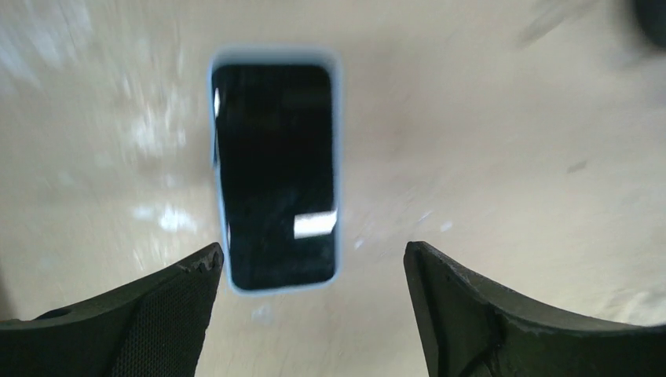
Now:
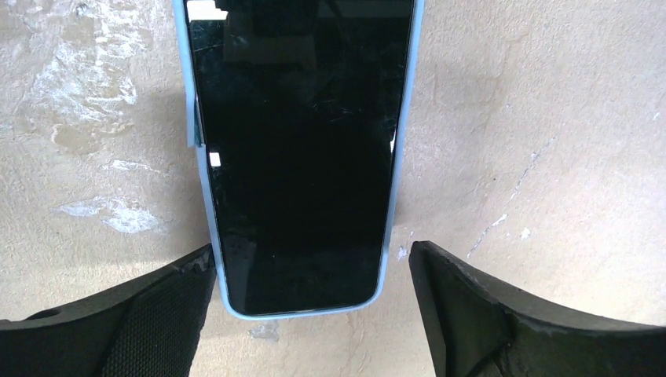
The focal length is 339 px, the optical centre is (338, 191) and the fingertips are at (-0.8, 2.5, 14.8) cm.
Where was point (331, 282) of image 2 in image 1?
[308, 260]
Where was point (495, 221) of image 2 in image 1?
[422, 216]
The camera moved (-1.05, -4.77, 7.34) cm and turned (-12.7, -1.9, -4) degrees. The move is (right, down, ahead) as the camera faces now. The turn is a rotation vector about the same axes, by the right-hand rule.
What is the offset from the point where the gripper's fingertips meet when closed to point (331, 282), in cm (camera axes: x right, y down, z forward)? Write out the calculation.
In image 1: (308, 260)
Lens distortion: small
Without the rotation = (308, 260) rotated by (12.7, 1.9, 4) degrees = (318, 182)
Shift in y = 182 - 282 = -100 px
Pixels from centre = 182 - 191 = -9 px
Depth = (focal length * move down - pixels from centre * move ahead) / shift = (339 * (-4.77) - (-9) * 7.34) / (-100) = (-1617.03 - (-66.06)) / (-100) = -1550.97 / (-100) = 15.5 cm
Right of the camera = (x - centre x) * depth / focal length = (331 - 338) * 15.5 / 339 = -0.3 cm
Down from the camera = (y - centre y) * depth / focal length = (282 - 191) * 15.5 / 339 = 4.2 cm
From the fingertips = (right, down, depth) - fingertips = (-0.3, 4.2, 15.5) - (-0.8, 2.5, 14.8) = (0.5, 1.7, 0.7) cm
If I closed now, would that point be between the fingertips? maybe
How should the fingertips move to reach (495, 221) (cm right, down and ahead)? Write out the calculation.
In image 1: (422, 216)
Lens distortion: small
Without the rotation = (422, 216) rotated by (12.7, 1.9, 4) degrees = (435, 147)
Shift in y = 147 - 221 = -74 px
Pixels from centre = 147 - 191 = -44 px
Depth = (focal length * move down - pixels from centre * move ahead) / shift = (339 * (-4.77) - (-44) * 7.34) / (-74) = (-1617.03 - (-322.96)) / (-74) = -1294.07 / (-74) = 17.5 cm
Right of the camera = (x - centre x) * depth / focal length = (495 - 338) * 17.5 / 339 = 8.1 cm
Down from the camera = (y - centre y) * depth / focal length = (221 - 191) * 17.5 / 339 = 1.5 cm
From the fingertips = (right, down, depth) - fingertips = (8.1, 1.5, 17.5) - (-0.8, 2.5, 14.8) = (8.9, -1.0, 2.7) cm
If I closed now, would that point be between the fingertips? no
